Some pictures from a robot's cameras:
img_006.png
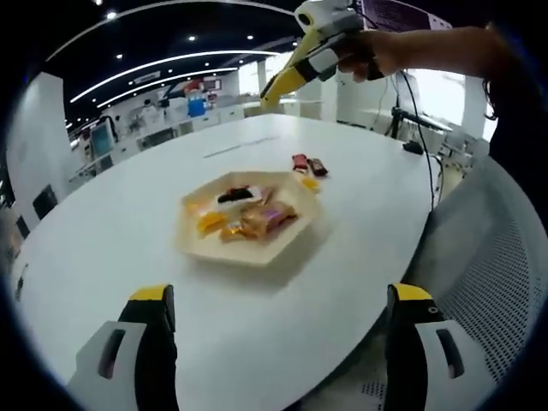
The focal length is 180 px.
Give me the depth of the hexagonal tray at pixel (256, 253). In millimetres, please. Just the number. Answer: 210
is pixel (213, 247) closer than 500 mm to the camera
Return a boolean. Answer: True
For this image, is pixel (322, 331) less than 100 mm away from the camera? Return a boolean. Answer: False
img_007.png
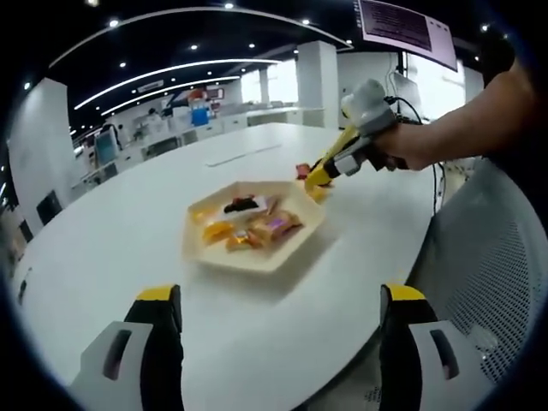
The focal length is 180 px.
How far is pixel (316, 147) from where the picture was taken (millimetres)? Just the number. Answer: 633
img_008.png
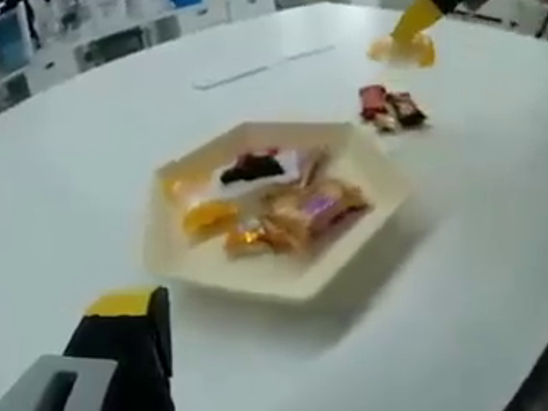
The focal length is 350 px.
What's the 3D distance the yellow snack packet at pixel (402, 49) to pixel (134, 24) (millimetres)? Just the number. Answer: 2373
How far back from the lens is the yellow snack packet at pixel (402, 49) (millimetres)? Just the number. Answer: 260
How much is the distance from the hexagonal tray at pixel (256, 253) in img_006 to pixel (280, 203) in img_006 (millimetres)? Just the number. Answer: 81
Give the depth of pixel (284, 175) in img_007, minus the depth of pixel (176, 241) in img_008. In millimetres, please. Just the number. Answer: 174
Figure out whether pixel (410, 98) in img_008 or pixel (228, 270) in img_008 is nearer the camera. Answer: pixel (228, 270) in img_008
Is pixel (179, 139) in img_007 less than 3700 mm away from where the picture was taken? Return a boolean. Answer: True
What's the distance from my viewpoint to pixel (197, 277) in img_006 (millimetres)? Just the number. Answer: 187
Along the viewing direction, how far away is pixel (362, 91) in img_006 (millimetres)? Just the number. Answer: 3589
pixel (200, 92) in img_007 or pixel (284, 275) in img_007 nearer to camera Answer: pixel (284, 275) in img_007
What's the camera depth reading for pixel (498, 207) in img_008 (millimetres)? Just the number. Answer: 234
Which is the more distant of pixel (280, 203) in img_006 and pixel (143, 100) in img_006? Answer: pixel (143, 100) in img_006
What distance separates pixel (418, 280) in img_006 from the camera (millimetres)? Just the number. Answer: 160
